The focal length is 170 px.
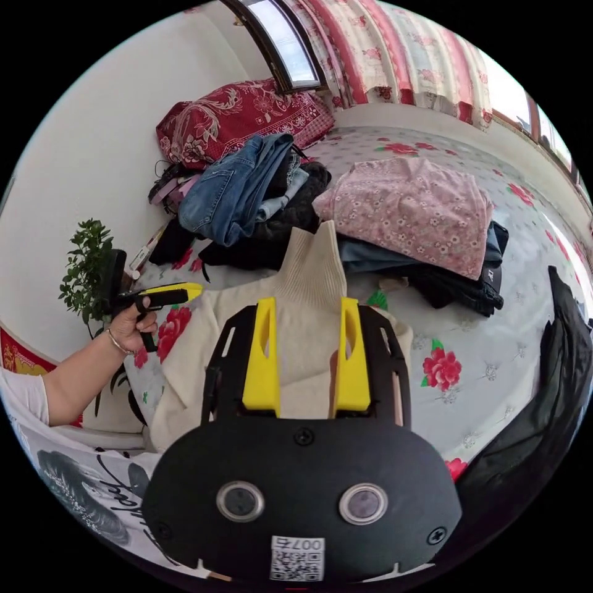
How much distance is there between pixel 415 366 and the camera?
0.833 ft

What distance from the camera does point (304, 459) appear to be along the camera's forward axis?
0.039m

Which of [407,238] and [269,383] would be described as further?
[407,238]

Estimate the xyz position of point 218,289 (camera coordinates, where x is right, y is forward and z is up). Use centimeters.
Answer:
(-23.3, 46.5, 4.3)

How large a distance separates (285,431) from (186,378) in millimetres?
404

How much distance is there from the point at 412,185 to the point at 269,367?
32.3cm

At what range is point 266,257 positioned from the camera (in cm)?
41.2

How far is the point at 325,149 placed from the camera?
2.456 feet

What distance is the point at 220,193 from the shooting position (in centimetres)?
31.9

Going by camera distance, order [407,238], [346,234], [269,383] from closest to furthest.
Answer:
[269,383] → [407,238] → [346,234]

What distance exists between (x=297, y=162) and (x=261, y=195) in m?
0.208

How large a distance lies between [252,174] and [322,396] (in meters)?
0.488

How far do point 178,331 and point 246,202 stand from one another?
411 mm

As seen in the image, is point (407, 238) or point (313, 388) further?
point (313, 388)

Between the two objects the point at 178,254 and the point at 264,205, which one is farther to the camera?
the point at 178,254

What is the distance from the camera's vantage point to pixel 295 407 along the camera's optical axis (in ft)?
0.904

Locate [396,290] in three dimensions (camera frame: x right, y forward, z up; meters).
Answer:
(0.200, 0.322, 0.029)

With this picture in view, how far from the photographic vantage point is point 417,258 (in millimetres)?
223

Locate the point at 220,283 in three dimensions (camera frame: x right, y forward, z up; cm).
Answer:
(-22.8, 47.1, 6.0)

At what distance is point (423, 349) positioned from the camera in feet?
0.855

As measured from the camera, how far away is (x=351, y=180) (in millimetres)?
286

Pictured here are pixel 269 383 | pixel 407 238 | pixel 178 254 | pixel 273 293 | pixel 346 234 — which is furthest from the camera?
pixel 178 254

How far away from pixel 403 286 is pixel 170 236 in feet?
3.115
